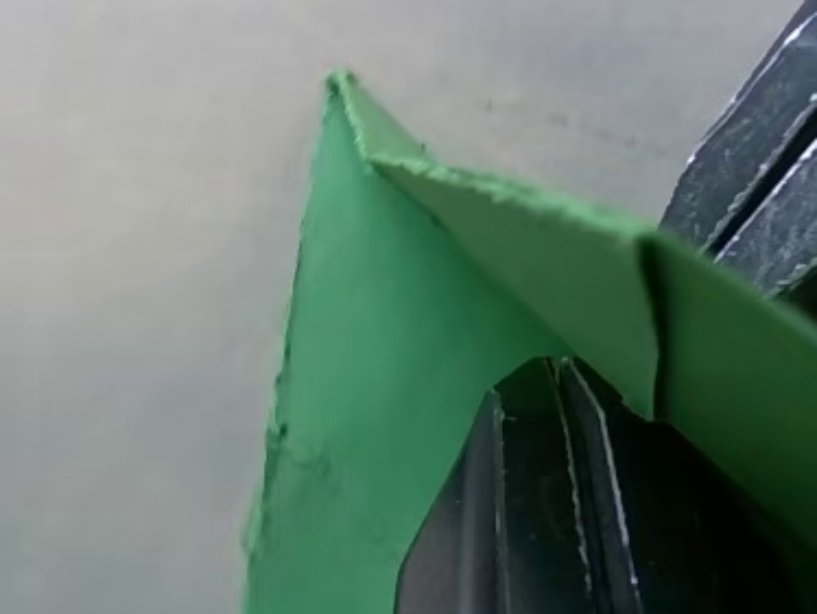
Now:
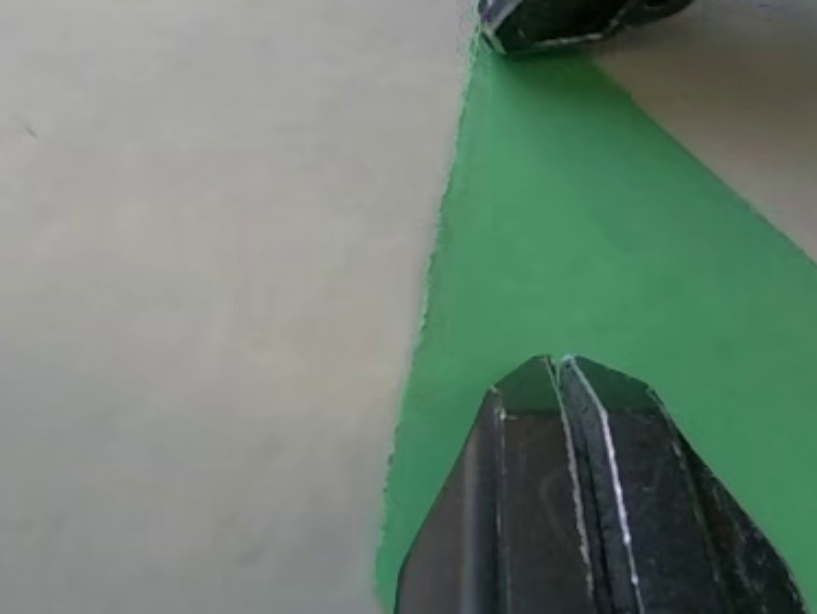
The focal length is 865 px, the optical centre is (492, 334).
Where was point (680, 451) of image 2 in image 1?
on the gripper
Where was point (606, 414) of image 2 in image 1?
on the gripper
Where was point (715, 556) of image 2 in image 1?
on the gripper
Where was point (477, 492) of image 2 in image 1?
on the gripper
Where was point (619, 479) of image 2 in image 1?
on the gripper
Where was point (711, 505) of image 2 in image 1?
on the gripper
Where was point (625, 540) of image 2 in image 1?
on the gripper
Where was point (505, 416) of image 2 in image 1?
on the gripper
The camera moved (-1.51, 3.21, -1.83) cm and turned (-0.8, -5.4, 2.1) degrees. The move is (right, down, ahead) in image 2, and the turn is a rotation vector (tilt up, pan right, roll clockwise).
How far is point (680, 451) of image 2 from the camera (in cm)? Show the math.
In image 1: it moves with the camera, so can't triangulate
Estimated depth ≈ 7.3 cm
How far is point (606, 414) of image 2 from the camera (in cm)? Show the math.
In image 1: it moves with the camera, so can't triangulate
Estimated depth ≈ 7.5 cm
